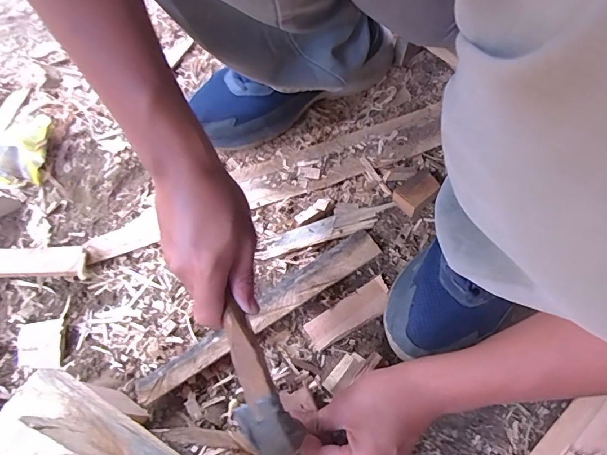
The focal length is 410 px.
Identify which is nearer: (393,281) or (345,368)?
(345,368)

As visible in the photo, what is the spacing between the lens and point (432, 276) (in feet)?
1.336

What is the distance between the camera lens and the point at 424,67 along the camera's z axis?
575 mm

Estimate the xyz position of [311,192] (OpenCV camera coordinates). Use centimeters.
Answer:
(1.1, -4.3, 50.0)

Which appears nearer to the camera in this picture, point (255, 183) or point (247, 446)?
point (247, 446)

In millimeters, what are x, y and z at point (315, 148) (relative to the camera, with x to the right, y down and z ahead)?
(16, -101, 520)

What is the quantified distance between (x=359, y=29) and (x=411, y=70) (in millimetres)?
151

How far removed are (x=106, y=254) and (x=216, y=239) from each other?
0.738 feet

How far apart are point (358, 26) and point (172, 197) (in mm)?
284

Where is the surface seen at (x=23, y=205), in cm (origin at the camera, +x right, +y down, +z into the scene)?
(-33.4, -2.7, 50.9)

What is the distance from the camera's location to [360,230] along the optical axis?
1.547 ft

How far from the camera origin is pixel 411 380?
1.089 feet

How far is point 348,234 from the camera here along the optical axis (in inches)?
18.74

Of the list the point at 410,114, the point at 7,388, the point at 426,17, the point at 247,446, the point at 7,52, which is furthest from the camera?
the point at 7,52

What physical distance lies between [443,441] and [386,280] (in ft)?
0.554

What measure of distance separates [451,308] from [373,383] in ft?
0.371

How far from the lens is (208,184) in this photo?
32.2 cm

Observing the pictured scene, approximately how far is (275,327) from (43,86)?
452 mm

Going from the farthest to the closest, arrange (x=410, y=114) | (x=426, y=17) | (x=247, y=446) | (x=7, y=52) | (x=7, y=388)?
(x=7, y=52)
(x=410, y=114)
(x=7, y=388)
(x=247, y=446)
(x=426, y=17)

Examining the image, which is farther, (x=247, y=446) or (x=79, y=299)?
(x=79, y=299)

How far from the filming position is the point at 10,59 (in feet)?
1.941

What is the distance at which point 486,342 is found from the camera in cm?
32.3

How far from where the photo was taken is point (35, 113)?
1.776 feet
